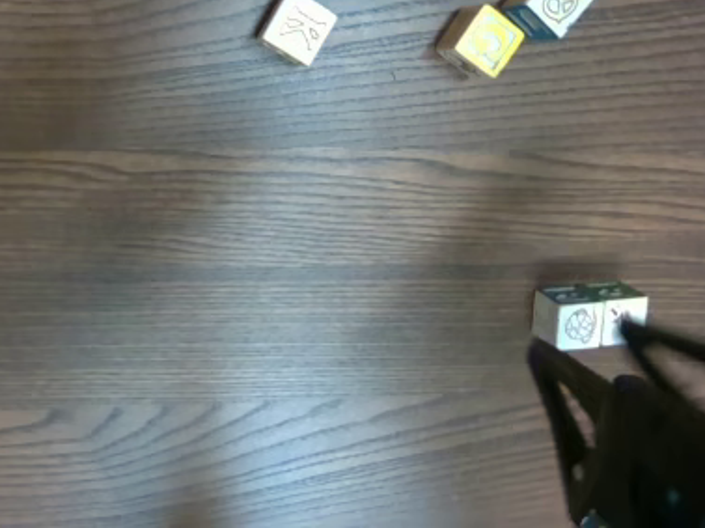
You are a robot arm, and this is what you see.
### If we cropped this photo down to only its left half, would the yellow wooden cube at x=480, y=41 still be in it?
no

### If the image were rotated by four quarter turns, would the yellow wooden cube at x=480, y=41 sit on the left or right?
right

